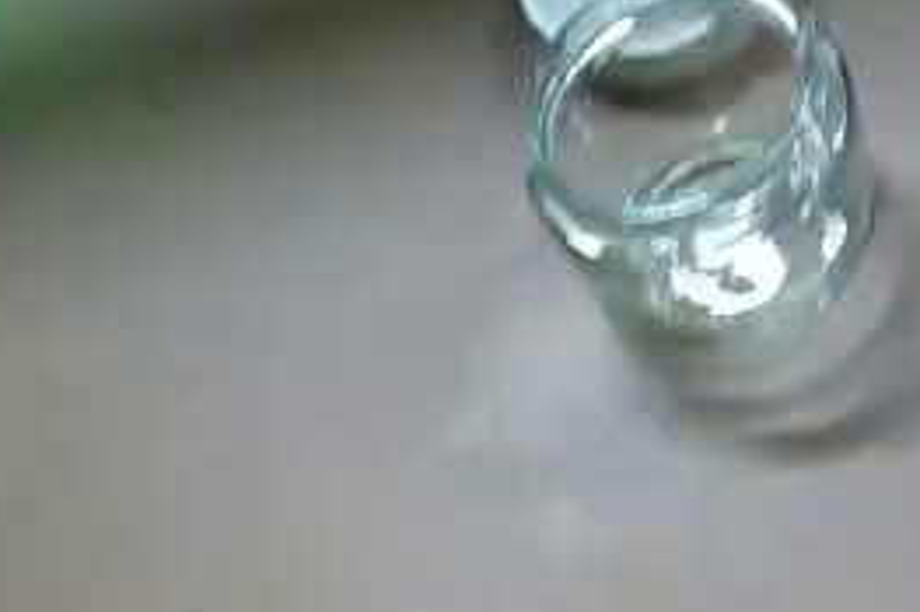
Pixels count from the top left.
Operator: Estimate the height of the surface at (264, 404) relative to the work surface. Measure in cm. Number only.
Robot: 0.0
